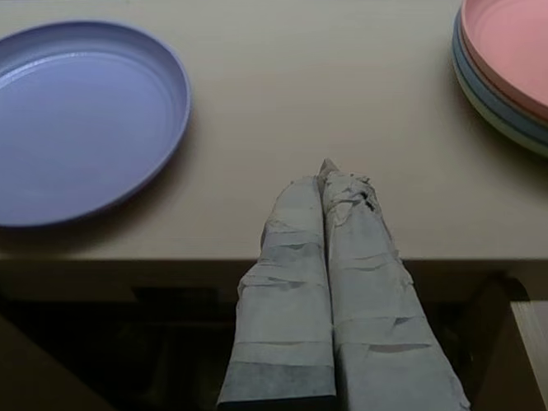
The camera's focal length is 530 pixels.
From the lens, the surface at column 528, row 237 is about 34.3 cm away.
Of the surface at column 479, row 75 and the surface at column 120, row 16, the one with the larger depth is the surface at column 120, row 16.
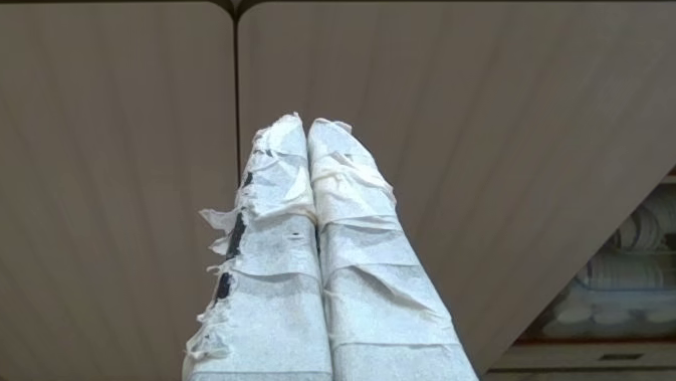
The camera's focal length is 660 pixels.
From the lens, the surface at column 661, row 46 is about 50.7 cm away.
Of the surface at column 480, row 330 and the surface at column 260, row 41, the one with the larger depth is the surface at column 480, row 330.
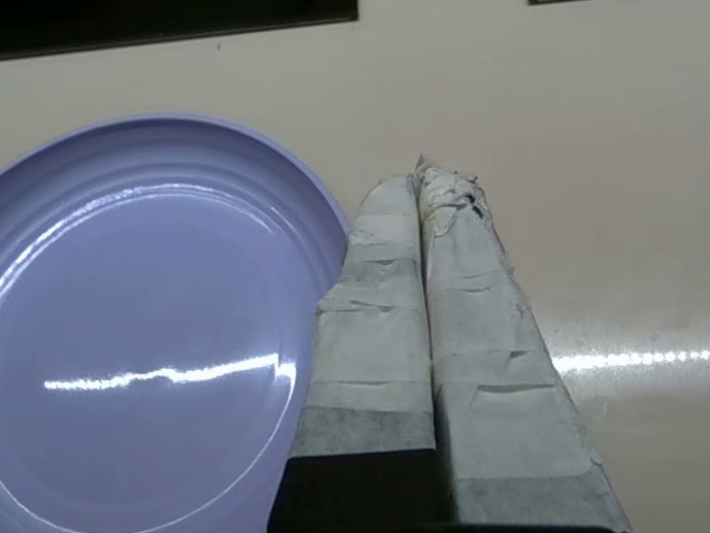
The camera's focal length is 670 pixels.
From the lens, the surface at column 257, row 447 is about 24.7 cm away.
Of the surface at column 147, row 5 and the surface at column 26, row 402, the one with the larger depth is the surface at column 147, row 5.
